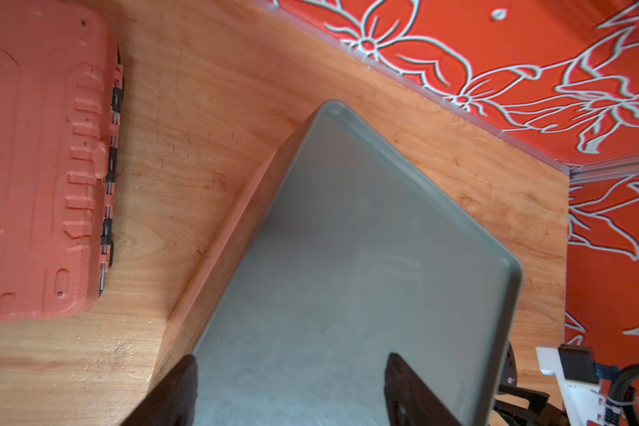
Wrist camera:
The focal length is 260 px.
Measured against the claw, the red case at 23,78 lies left.
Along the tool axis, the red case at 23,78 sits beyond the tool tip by 182 mm.
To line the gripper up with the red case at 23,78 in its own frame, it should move 225 mm left and 92 mm up.
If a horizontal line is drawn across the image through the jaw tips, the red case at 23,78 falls above it.
